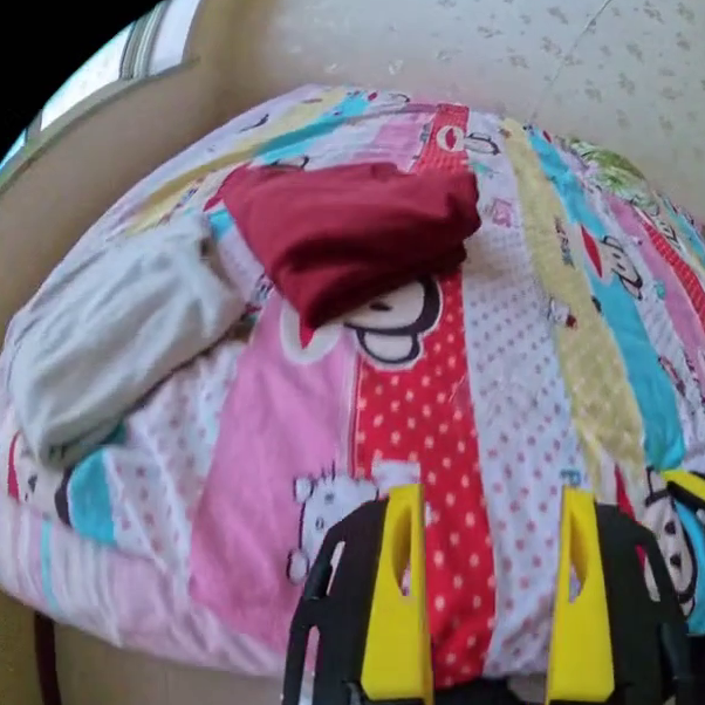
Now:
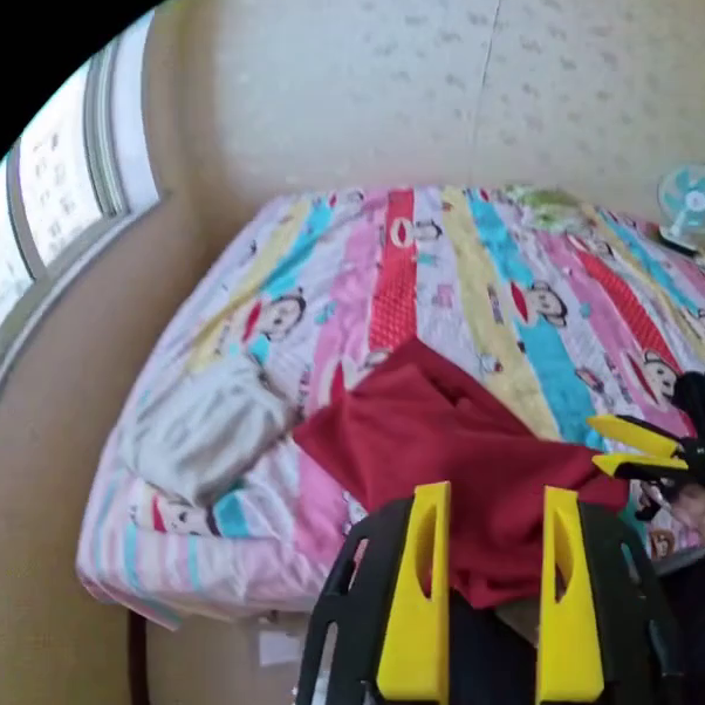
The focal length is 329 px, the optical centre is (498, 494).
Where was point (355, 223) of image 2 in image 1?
[394, 117]
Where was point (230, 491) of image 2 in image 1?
[99, 446]
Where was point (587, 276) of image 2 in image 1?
[657, 253]
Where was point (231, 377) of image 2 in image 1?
[162, 244]
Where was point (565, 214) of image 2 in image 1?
[633, 184]
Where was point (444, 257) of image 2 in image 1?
[502, 173]
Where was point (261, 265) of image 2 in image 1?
[266, 133]
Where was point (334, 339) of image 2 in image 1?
hidden
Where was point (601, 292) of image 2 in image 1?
[672, 275]
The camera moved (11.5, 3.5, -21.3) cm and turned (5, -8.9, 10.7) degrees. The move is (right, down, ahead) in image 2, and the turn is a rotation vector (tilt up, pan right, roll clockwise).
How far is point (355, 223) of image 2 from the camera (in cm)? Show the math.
Same point in image 1: (394, 117)
Lens distortion: too large to triangulate
Depth ≈ 81.8 cm
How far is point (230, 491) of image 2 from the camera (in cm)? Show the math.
Same point in image 1: (99, 446)
Lens distortion: too large to triangulate
Depth ≈ 39.1 cm
